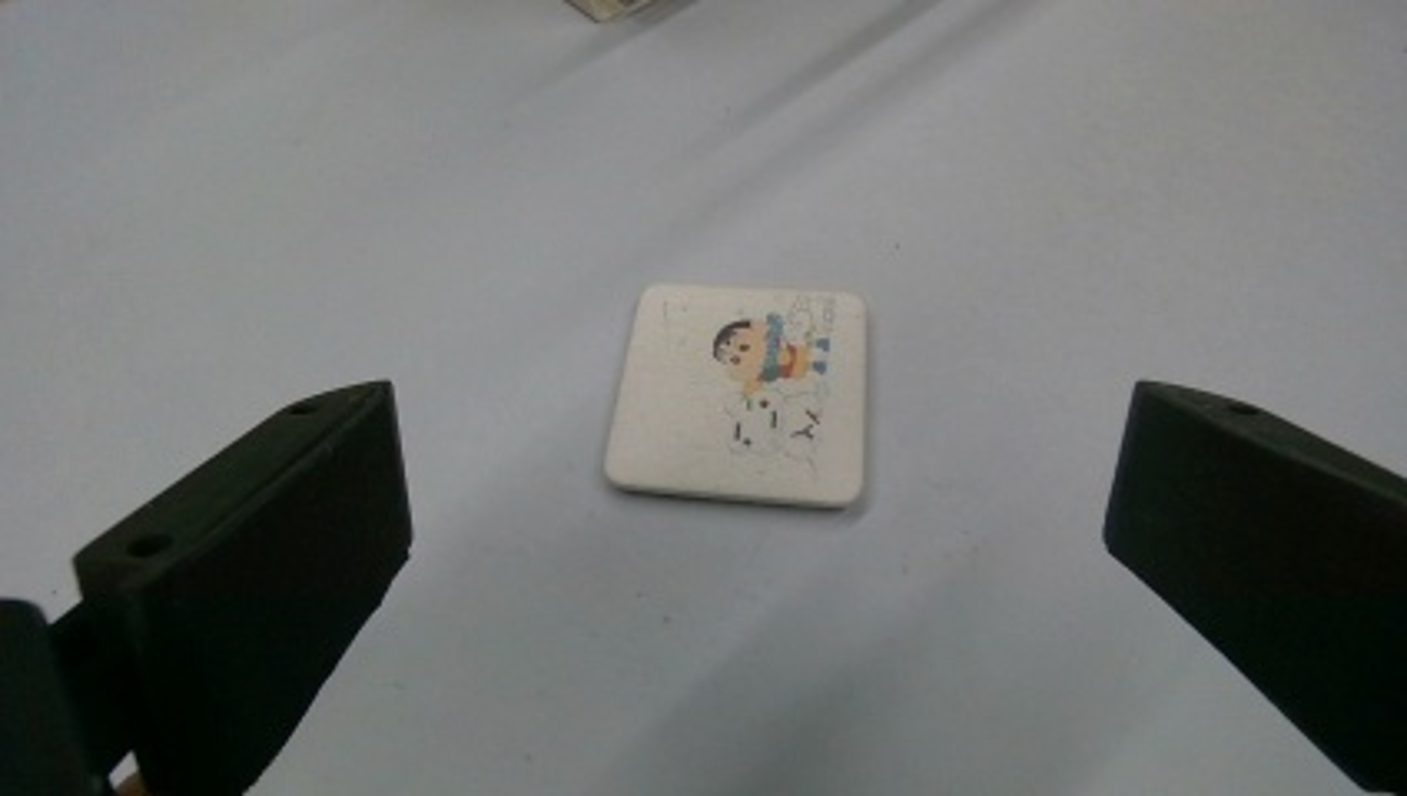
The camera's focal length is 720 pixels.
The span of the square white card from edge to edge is 5.9 cm.
